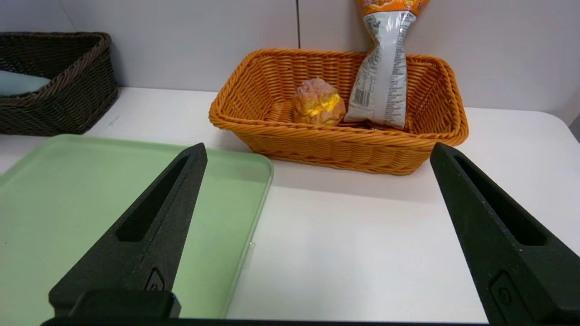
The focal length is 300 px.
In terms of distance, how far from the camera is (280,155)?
40.4 centimetres

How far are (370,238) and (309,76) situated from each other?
0.895ft

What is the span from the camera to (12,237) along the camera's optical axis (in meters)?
0.350

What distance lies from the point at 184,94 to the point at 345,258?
1.418ft

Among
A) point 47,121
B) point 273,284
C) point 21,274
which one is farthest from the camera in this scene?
point 47,121

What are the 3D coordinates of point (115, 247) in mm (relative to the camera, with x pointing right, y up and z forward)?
(-42, -20, 69)

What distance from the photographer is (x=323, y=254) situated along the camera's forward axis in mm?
313

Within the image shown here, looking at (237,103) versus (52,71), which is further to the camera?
(52,71)

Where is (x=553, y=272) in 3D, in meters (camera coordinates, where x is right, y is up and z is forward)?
(0.058, -0.024, 0.065)

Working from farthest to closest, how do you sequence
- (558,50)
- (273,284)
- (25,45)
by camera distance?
(25,45) → (558,50) → (273,284)

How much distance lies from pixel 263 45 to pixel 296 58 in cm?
6.0

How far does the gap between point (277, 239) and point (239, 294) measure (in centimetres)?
7.0

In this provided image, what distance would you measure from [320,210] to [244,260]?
10.6 centimetres

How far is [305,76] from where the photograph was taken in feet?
1.544

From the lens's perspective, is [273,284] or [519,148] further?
[519,148]

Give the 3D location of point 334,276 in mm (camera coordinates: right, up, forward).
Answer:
(42, -112, 295)

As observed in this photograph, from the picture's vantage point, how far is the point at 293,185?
38.4cm

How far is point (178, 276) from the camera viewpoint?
0.991 feet

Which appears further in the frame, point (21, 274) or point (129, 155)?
point (129, 155)

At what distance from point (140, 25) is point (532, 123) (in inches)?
25.28

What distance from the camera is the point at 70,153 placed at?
0.450m

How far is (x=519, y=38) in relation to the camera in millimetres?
390

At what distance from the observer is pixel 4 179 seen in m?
0.416
